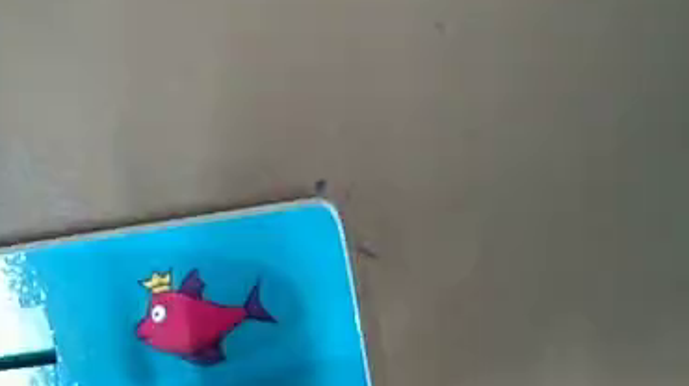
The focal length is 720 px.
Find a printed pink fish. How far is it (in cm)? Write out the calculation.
Pixel: (197, 316)
Edges: (182, 285), (223, 353)
Size in the image = √((223 − 182)² + (353 − 285)²) = 79 px
Physical size ≈ 1.8 cm
Distance from the camera = focal length × physical size ÷ size in the image = 720 × 1.8 ÷ 79 = 16.4 cm
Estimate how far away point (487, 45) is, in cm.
14.1
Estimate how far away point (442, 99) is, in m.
0.14
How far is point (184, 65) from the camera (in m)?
0.15
